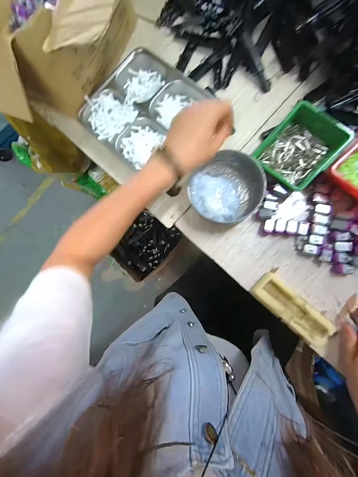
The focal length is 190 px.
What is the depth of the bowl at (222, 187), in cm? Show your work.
Edges: (187, 186), (266, 186)
Actual size ≈ 15.7 cm
Size in the image = 266 − 187 = 79 px
Distance = focal length × actual size / size in the image = 190 × 15.7 / 79 = 37.8 cm
